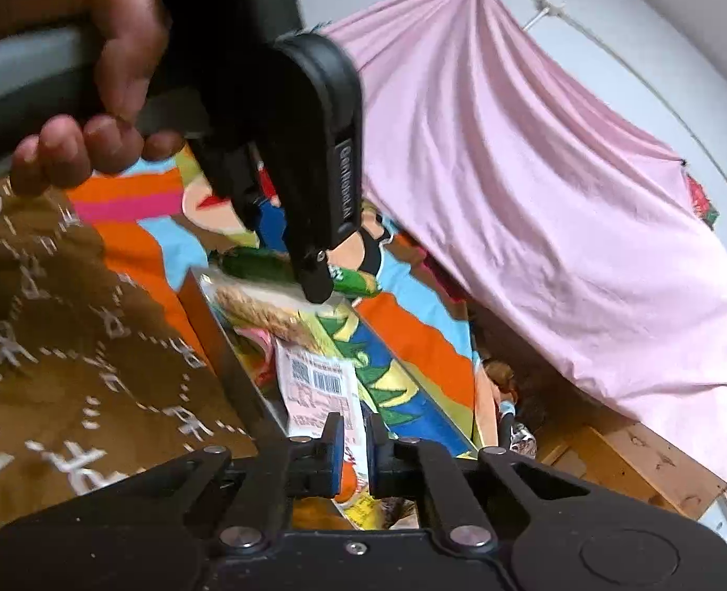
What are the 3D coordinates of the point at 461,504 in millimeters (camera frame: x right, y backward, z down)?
(18, -63, 38)

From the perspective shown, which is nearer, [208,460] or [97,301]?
[208,460]

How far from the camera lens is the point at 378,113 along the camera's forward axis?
896 mm

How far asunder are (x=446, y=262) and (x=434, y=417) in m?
0.35

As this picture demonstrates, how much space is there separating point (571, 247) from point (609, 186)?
0.610ft

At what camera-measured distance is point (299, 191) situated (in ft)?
0.45

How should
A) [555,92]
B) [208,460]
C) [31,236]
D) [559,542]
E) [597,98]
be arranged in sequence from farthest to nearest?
[597,98] → [555,92] → [31,236] → [208,460] → [559,542]

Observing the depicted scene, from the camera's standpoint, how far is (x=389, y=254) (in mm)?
668

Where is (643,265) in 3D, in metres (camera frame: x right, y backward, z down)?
(0.522, -0.598, -0.068)

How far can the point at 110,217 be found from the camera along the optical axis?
335mm

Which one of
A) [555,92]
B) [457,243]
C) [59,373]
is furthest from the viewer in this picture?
[555,92]

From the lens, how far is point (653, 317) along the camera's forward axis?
57.2 centimetres

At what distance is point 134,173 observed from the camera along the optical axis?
0.41m

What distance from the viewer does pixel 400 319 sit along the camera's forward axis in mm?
572

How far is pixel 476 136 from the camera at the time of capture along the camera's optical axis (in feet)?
2.62

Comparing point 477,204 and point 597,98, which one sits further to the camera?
point 597,98

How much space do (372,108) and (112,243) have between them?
76.5 centimetres

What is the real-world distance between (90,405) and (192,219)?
1.121ft

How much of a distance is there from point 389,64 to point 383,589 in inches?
44.49

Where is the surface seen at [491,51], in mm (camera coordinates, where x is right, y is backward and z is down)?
(343, -869, -663)

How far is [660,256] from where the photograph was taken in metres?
0.59

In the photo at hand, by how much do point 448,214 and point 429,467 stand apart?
714mm

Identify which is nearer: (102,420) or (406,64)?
(102,420)
